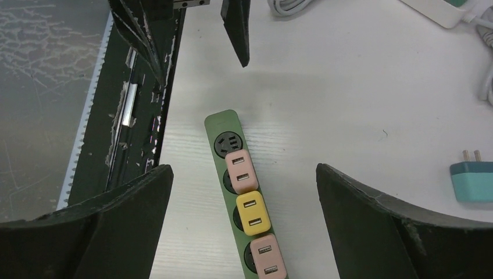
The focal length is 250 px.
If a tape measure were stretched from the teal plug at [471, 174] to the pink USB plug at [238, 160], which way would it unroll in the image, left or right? left
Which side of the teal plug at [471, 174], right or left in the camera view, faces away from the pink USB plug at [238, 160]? right
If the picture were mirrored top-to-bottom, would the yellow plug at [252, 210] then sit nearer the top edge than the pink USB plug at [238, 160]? yes
